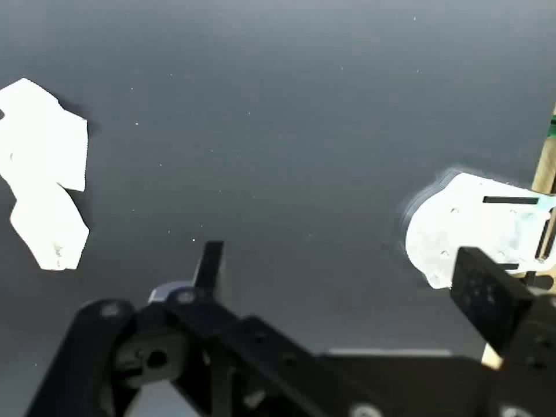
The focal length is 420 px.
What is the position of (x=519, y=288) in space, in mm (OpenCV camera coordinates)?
(72, 24, 130)

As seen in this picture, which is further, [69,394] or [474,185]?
[474,185]

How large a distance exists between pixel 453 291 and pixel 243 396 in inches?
3.96

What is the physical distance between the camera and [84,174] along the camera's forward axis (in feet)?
1.773

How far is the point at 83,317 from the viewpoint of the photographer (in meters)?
0.103

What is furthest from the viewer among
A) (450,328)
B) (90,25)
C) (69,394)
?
(450,328)

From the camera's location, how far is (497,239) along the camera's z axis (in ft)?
2.266

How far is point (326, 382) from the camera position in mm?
77

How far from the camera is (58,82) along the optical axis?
500mm

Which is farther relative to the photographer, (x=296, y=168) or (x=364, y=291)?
(x=364, y=291)

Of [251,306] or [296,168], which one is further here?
[251,306]

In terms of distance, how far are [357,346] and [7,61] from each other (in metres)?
0.653

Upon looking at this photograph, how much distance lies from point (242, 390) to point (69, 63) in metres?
0.511

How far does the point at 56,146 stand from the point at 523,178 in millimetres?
678

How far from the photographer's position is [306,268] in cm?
65.6

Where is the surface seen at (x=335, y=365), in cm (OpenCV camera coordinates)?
(1.2, 3.2, 8.8)

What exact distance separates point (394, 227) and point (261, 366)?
0.608 metres

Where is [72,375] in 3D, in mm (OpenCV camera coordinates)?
(-42, 34, 84)

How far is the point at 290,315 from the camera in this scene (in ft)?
2.230

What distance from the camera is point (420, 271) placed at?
68.6 centimetres

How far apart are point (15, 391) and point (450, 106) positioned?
761mm

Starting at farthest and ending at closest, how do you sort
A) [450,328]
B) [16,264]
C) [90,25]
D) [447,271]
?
[450,328] → [447,271] → [16,264] → [90,25]

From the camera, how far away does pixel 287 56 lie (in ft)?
1.794
